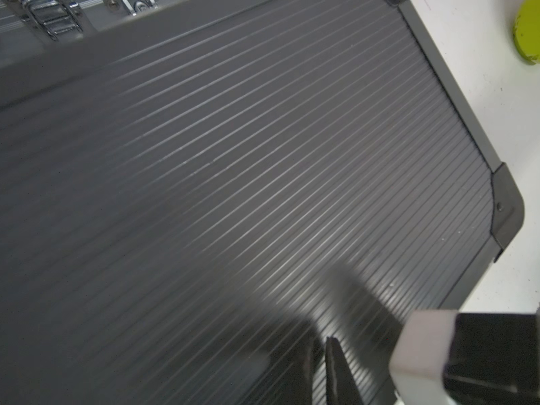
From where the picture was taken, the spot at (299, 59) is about 120 millimeters away.
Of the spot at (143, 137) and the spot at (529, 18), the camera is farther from the spot at (529, 18).
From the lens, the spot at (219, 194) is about 100 millimeters away.
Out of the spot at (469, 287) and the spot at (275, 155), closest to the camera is the spot at (275, 155).
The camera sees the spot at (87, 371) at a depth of 83 millimeters.
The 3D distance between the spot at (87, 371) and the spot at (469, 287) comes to 198 millimeters.
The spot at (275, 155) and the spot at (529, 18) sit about 401 millimeters from each other.
